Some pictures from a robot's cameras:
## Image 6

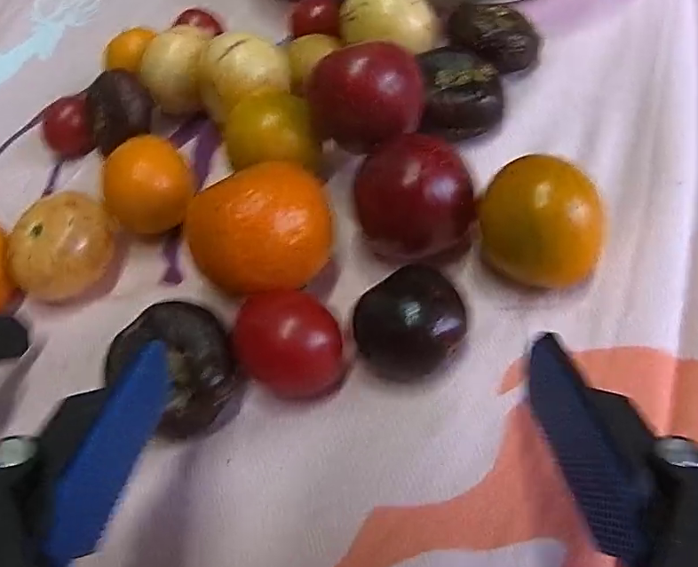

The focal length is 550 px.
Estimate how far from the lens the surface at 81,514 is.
7.5 cm
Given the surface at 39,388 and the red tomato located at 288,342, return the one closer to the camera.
the red tomato located at 288,342
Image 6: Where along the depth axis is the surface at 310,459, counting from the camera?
14.3 cm
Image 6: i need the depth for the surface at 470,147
20.0 cm
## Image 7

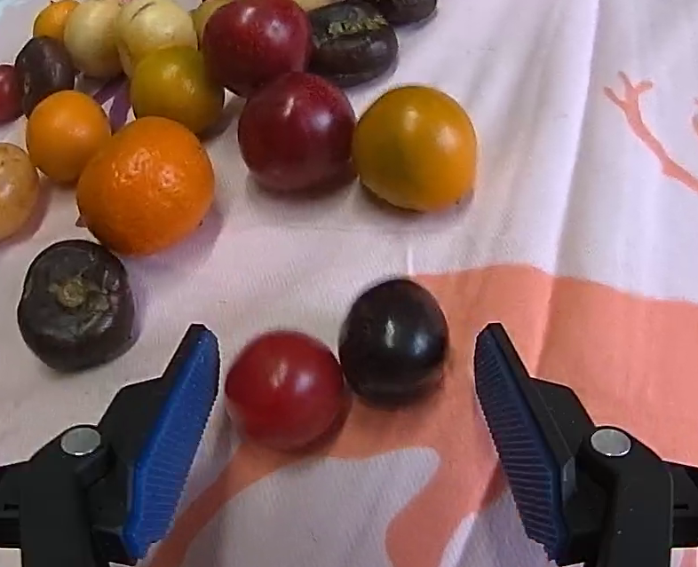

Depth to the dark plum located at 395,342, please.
12.1 cm
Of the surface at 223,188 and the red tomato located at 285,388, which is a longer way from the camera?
the surface at 223,188
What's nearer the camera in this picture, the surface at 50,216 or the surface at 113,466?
the surface at 113,466
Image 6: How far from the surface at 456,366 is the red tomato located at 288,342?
4.8 cm
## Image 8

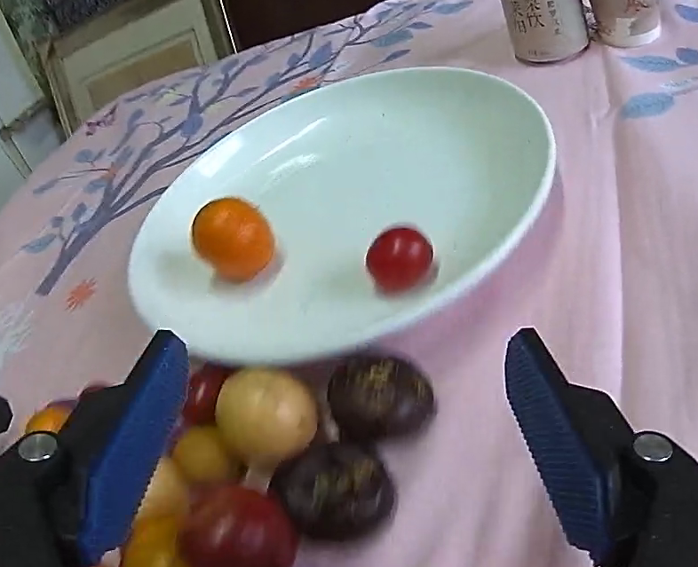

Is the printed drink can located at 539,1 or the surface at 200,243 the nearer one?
the surface at 200,243
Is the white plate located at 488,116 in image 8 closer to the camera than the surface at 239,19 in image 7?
no
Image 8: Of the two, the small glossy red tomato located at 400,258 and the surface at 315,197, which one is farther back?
the surface at 315,197
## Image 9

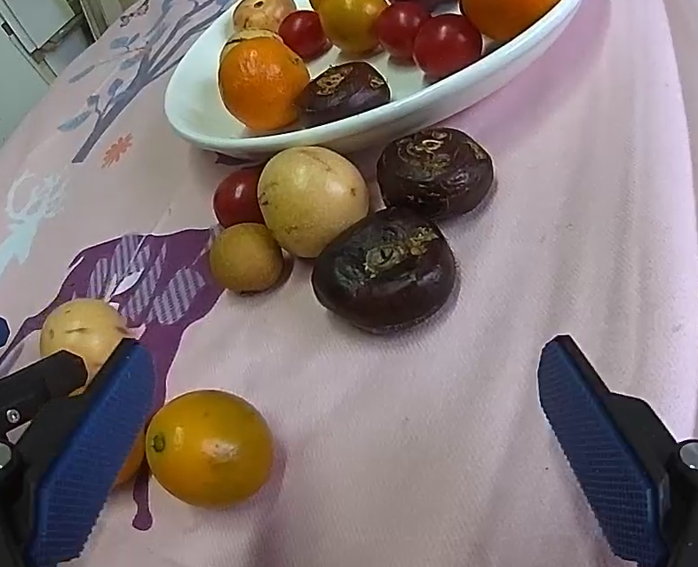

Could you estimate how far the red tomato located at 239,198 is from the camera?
21.8 cm
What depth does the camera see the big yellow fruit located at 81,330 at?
20.6 cm
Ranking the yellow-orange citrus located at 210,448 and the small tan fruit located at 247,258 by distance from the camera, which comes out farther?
the small tan fruit
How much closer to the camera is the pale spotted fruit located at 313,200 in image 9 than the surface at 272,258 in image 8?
12.9 cm
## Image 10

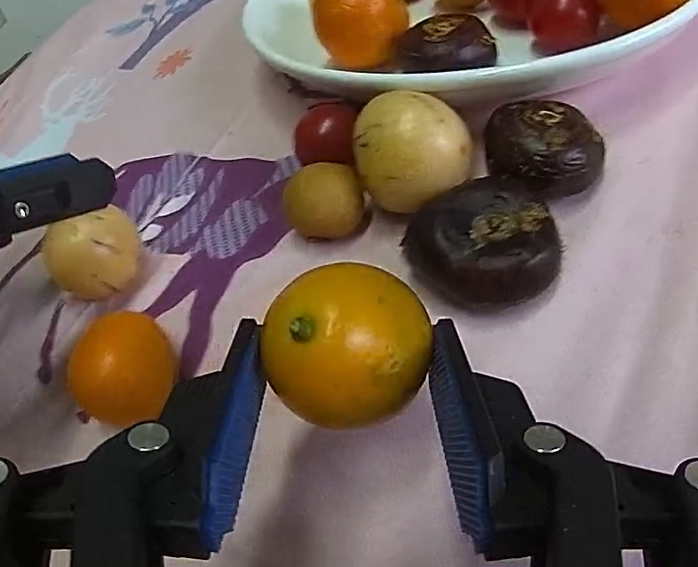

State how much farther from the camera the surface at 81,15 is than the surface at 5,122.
11.9 cm
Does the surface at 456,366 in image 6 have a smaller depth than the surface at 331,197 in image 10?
yes
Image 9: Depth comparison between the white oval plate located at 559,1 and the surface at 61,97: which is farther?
the surface at 61,97
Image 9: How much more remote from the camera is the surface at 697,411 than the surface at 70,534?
4.2 cm
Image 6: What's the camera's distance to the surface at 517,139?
19.7 cm
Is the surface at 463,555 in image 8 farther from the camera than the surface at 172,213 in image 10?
no
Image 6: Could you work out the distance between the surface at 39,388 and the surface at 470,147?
18.2 cm
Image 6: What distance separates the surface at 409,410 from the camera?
14.7 cm
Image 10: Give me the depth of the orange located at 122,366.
15.7 cm
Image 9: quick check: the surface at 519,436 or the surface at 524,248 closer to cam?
the surface at 519,436
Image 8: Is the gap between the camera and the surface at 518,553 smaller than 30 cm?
yes
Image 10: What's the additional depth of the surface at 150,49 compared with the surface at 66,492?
30.5 cm
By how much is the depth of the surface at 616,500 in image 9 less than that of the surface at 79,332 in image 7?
6.6 cm
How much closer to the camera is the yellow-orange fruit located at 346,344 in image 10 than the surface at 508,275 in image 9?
6.3 cm
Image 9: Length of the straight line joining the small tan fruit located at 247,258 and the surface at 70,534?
14.0 cm
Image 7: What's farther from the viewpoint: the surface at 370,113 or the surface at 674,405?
the surface at 370,113
